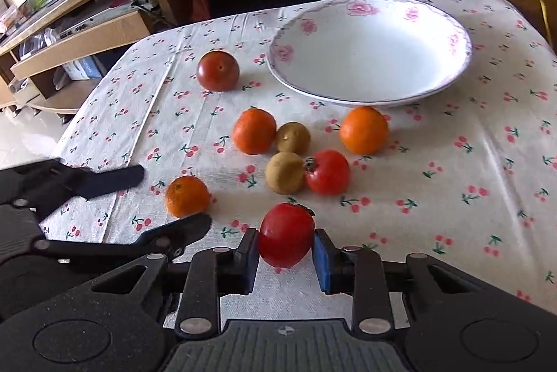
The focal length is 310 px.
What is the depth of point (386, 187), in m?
0.189
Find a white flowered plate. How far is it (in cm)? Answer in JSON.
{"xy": [429, 14], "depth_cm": 25.5}
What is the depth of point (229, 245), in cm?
18.7
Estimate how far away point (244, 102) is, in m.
0.273
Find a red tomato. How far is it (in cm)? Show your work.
Pixel: (286, 234)
Edges: (281, 268), (290, 203)
Span in pixels = sqrt((290 - 281)^2 + (268 - 203)^2) = 66 px
True span ≈ 3.1 cm
Depth = focal length * true span / span in pixels = 310 * 3.1 / 66 = 14.6 cm
